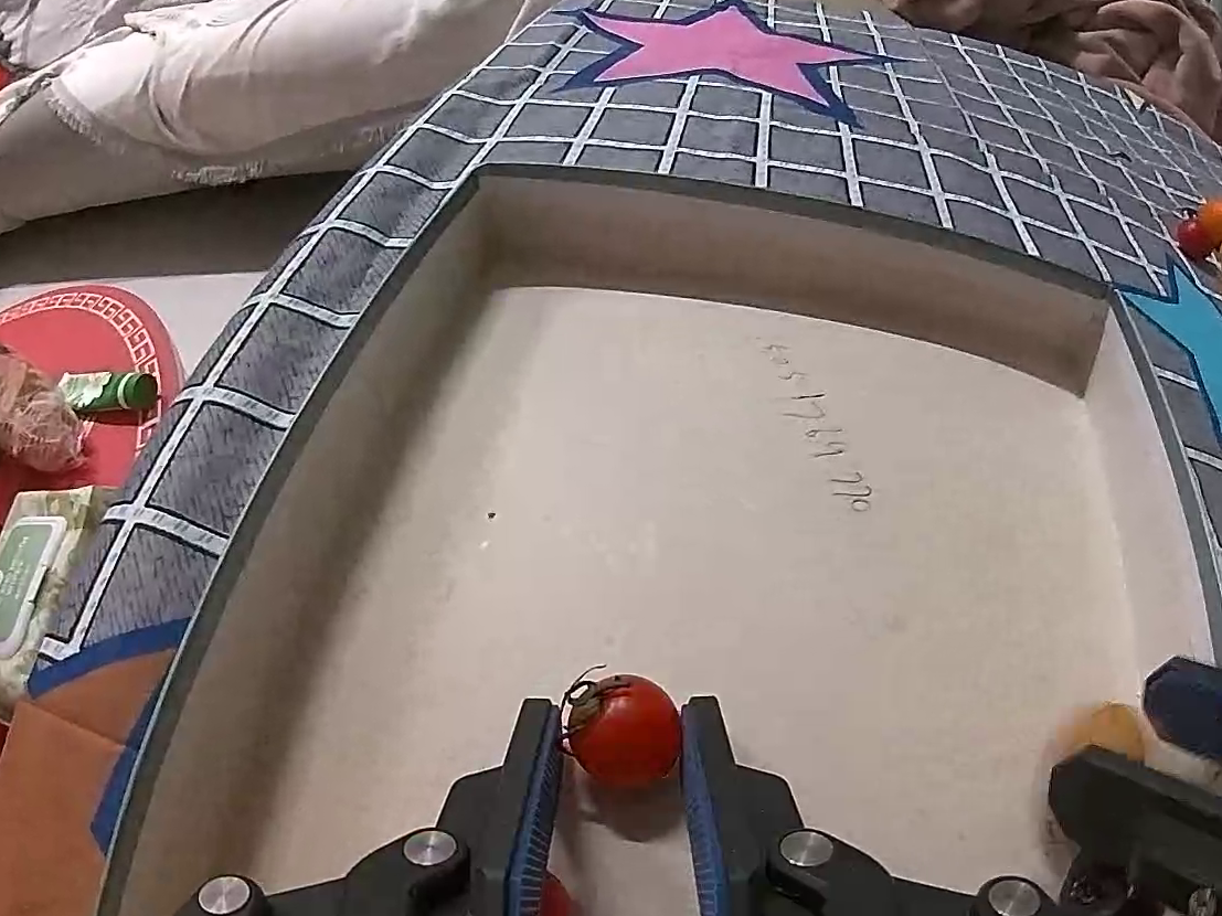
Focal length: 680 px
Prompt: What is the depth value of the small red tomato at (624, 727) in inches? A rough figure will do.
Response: 4 inches

